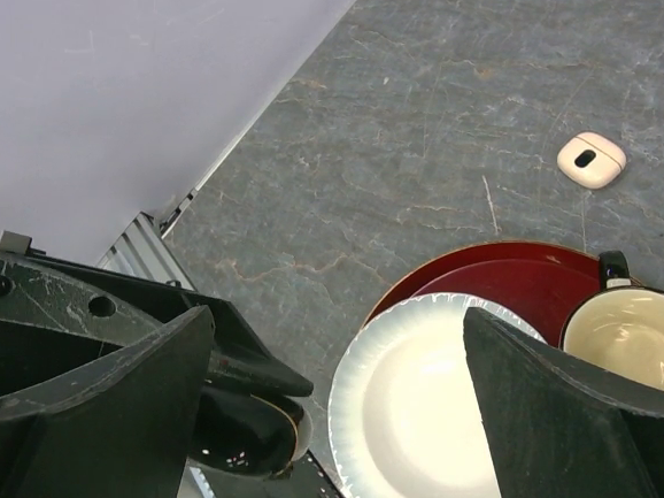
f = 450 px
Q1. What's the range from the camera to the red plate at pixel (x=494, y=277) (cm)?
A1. 42.0 cm

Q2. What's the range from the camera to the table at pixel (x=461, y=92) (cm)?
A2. 51.9 cm

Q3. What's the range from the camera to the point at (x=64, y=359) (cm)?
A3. 17.1 cm

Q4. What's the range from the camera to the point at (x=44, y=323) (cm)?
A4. 15.8 cm

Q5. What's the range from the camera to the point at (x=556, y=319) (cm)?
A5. 38.3 cm

